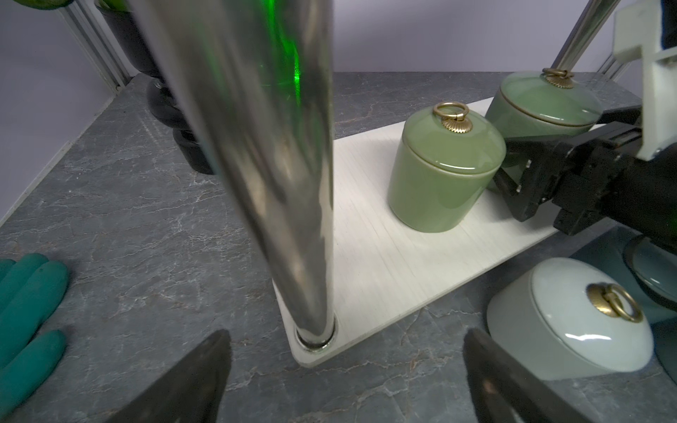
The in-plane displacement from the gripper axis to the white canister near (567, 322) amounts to 150 mm right and 46 mm down.
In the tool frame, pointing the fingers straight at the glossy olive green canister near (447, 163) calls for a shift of 71 mm right and 41 mm up.
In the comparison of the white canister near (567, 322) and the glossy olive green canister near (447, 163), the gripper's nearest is the glossy olive green canister.
